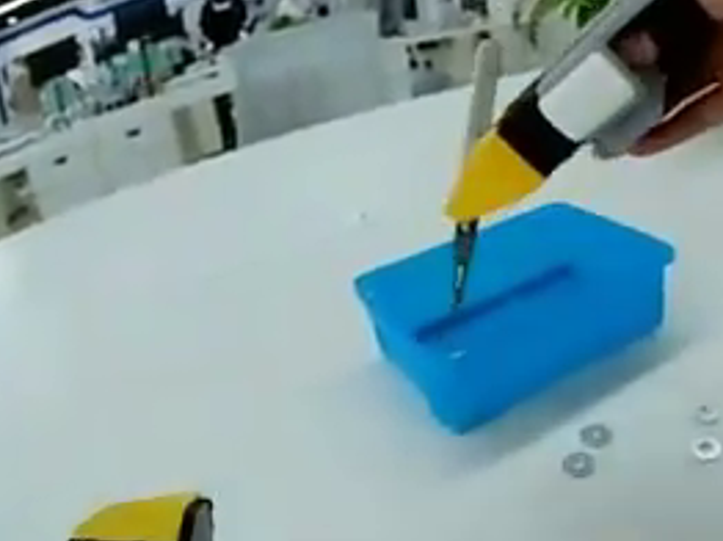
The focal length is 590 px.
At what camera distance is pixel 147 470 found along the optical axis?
1.130 feet

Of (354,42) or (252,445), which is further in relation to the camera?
(354,42)

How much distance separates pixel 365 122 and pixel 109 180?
1.926 meters

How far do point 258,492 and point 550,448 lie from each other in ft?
0.529

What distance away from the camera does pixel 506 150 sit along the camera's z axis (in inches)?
8.09

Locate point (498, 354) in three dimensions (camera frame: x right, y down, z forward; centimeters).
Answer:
(6.8, 4.3, 28.8)

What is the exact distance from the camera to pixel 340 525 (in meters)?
0.272

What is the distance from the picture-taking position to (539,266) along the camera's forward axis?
0.415 m

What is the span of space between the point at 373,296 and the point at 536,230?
0.139 metres

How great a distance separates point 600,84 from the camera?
6.80 inches

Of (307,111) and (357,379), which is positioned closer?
(357,379)

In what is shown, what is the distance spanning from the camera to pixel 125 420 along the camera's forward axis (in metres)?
0.399

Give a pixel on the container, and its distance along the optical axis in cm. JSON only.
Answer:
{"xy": [522, 340], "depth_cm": 29.2}

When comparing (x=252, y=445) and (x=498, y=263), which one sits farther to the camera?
(x=498, y=263)

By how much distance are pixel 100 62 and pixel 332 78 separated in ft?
13.198

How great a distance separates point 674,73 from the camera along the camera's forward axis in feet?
0.599

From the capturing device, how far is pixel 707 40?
172 mm

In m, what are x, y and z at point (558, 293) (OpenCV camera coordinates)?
(0.138, 0.018, 0.392)
